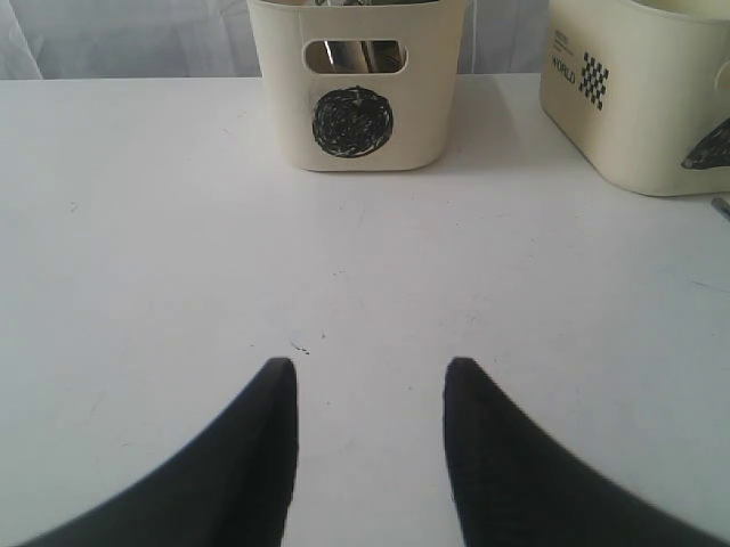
deeper object, the spot at pixel <106, 137> vs the spot at pixel <613, 351>: spot at pixel <106, 137>
distance from camera to the spot at pixel <169, 372> (centimeters): 32.0
which nearer the spot at pixel <457, 315> vs the spot at pixel <378, 227>: spot at pixel <457, 315>
viewer distance to the spot at pixel <584, 474> (centimeters): 7.6
point-to-point distance the spot at pixel <169, 372>–the spot at pixel <378, 227> (centimeters): 18.8
